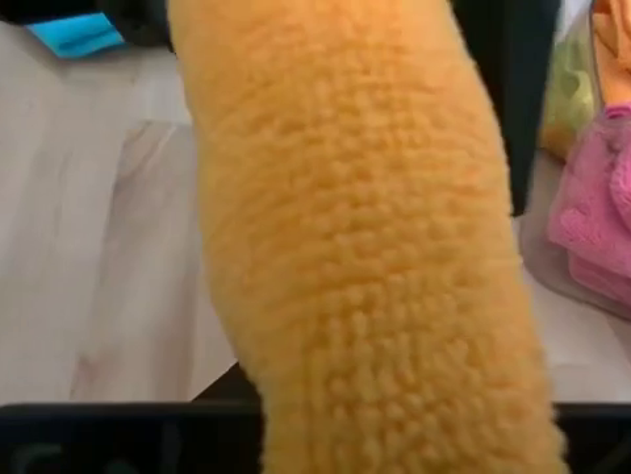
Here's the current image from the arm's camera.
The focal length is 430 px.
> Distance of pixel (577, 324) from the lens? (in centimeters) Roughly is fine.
26 cm
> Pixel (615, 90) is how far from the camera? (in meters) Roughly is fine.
0.29 m
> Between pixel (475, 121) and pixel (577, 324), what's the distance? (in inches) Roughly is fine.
10 in
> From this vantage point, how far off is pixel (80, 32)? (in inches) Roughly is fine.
11 in
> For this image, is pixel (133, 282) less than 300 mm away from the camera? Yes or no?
yes
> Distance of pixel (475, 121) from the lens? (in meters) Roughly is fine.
0.06 m
